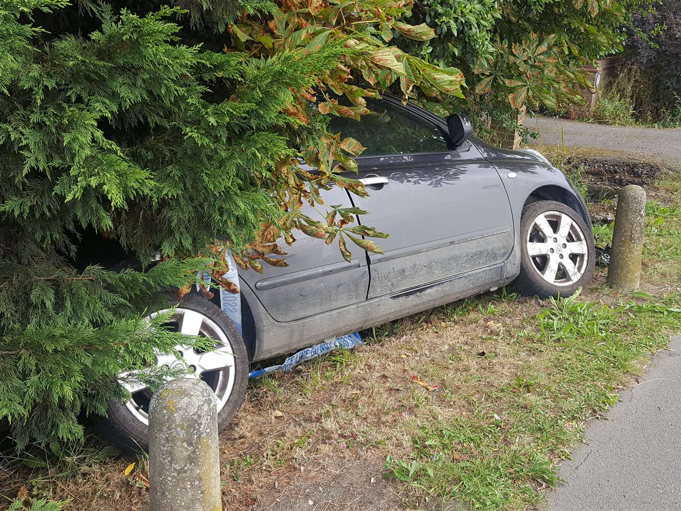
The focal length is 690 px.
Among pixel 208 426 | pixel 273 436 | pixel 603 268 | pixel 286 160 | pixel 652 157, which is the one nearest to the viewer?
pixel 208 426

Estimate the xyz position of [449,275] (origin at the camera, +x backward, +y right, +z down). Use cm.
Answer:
(-442, 70, 13)

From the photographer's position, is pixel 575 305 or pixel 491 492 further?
pixel 575 305

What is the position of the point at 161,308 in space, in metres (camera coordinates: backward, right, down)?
(-2.83, -0.73, 0.21)

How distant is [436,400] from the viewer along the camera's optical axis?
3.73 meters

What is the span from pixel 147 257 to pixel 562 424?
2.22 m

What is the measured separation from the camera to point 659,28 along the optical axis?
37.9 ft

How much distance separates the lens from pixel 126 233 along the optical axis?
262 centimetres

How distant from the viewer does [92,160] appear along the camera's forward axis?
2.13 m

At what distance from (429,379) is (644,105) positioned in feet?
41.7

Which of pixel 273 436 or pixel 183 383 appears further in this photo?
pixel 273 436

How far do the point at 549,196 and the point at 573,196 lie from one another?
190mm

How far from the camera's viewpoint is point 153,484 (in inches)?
92.7

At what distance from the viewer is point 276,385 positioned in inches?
154

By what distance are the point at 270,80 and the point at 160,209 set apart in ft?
2.13

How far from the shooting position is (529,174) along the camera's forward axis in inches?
195

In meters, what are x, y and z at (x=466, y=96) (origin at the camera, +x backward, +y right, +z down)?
(-6.12, 1.12, -1.42)

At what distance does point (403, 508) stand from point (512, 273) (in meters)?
2.37

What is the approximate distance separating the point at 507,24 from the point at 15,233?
465cm

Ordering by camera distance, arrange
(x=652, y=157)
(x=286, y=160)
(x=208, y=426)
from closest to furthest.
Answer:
(x=208, y=426), (x=286, y=160), (x=652, y=157)

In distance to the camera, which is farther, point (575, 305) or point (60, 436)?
point (575, 305)

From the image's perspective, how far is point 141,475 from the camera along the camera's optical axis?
10.0 ft

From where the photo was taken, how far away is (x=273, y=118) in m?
2.42
